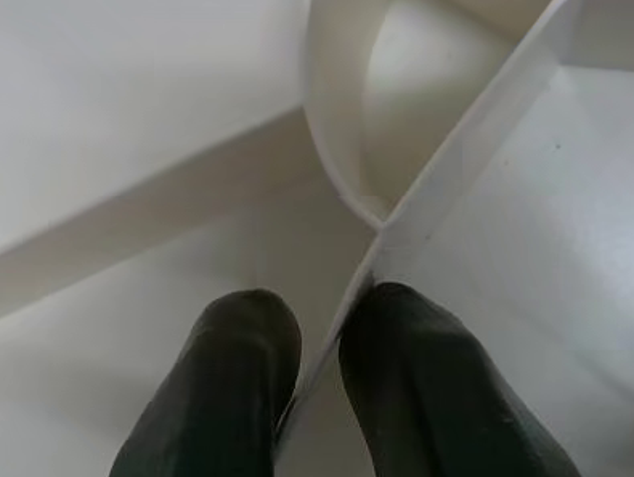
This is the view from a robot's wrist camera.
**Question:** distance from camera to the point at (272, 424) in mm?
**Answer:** ~68 millimetres

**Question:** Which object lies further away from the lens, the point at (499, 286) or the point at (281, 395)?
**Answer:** The point at (499, 286)

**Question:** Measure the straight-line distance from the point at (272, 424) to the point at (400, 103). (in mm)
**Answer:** ~70 millimetres

